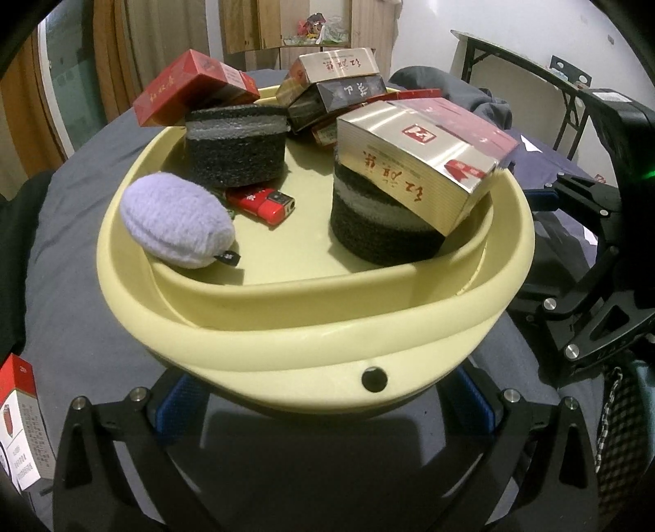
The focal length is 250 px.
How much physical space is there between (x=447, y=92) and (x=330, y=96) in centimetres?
20.6

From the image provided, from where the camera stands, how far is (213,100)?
11.3 cm

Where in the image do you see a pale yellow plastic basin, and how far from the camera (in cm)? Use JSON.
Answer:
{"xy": [287, 340], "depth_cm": 6.4}

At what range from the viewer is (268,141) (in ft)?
0.413

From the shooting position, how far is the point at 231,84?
0.106 metres

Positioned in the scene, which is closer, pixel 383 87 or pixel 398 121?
pixel 398 121

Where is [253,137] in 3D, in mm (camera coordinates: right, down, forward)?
(-40, -72, 118)

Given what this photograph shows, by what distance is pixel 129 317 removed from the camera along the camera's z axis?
69 mm

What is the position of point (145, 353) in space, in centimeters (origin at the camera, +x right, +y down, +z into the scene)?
(-9.2, 4.3, 9.7)

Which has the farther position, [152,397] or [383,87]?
[383,87]

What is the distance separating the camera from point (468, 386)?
7.8 cm

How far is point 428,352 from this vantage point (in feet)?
0.219

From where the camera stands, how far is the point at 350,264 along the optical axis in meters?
0.130

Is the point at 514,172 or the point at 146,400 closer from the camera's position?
the point at 146,400

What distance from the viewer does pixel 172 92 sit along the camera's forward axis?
86 millimetres

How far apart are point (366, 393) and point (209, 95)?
16.2 centimetres

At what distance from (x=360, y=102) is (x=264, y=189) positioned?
0.283 feet

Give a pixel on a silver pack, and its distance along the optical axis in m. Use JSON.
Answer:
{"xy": [336, 66], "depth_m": 0.118}

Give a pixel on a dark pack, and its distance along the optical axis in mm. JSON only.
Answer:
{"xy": [336, 96], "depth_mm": 127}
